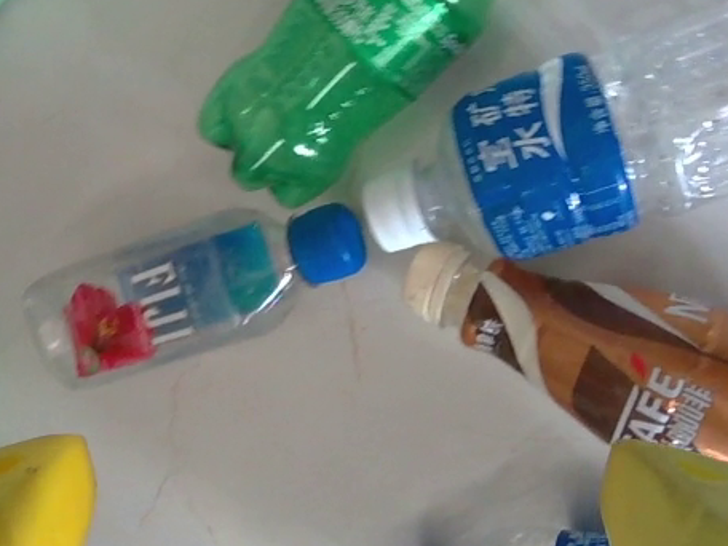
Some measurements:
If a rail moved the gripper sideways until it reached the small red-flower bottle @ (176, 296), would it carry the gripper left or right in the camera image?
Left
If I poke the left side of the blue-labelled bottle @ (551, 157), as seen in the image, does it move closer to the small red-flower bottle @ (176, 296)?
No
To place a caption next to the coffee bottle @ (631, 372) outside the gap between the coffee bottle @ (631, 372) and the gripper, should it sit to the left or right of the coffee bottle @ (631, 372)?
Right
If this photo were rotated a quarter turn clockwise, which part would the blue-labelled bottle @ (551, 157) end up in, top or bottom?
Bottom
To protect a centred gripper from the coffee bottle @ (631, 372), on which side should a bumper pad go, right or left?
Right
If a printer prints this photo starting from its bottom edge, which of the small red-flower bottle @ (176, 296) or the blue-labelled bottle @ (551, 157) gets printed first?
The small red-flower bottle
